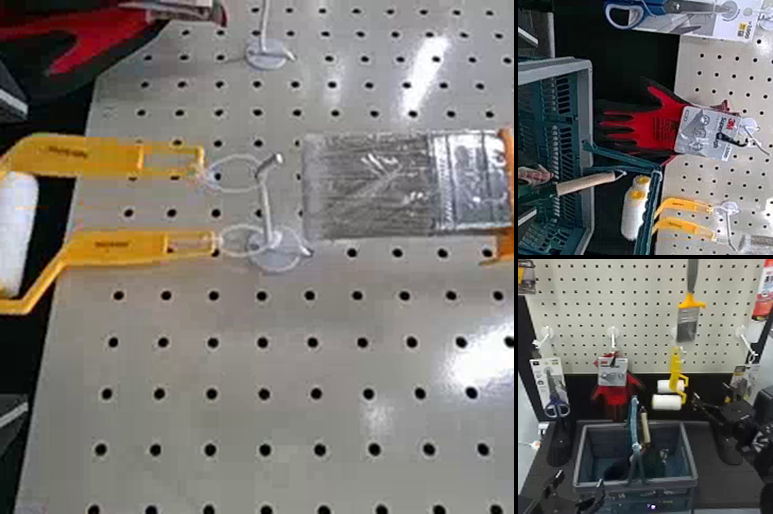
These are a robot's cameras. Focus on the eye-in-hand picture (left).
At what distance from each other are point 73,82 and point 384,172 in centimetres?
21.5

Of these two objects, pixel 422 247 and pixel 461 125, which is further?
pixel 461 125

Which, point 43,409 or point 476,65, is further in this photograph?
point 476,65

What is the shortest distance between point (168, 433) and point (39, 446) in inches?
2.70

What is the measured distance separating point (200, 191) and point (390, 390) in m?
0.173

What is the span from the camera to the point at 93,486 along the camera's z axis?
9.26 inches

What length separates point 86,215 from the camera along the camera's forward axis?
303mm

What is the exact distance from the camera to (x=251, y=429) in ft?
0.824

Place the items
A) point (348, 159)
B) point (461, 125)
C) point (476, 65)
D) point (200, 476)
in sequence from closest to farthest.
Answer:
point (348, 159), point (200, 476), point (461, 125), point (476, 65)

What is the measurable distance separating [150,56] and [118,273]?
19.1 cm

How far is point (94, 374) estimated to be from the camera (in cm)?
26.0

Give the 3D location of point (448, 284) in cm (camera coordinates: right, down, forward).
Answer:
(11.8, 1.7, 29.3)

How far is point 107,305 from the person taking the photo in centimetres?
27.7

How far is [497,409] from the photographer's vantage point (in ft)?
0.858

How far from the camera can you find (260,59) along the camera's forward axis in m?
0.370

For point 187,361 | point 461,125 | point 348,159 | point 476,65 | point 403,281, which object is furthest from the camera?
point 476,65

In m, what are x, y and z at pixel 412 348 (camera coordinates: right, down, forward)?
(0.090, 0.053, 0.275)

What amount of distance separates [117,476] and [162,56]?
0.306 m

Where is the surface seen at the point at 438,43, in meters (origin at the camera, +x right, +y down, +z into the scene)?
(0.149, -0.176, 0.387)

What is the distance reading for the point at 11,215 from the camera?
27.3 centimetres

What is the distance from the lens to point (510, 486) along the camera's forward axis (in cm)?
24.5

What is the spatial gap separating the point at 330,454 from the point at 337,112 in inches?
9.39

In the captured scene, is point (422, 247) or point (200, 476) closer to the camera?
point (200, 476)
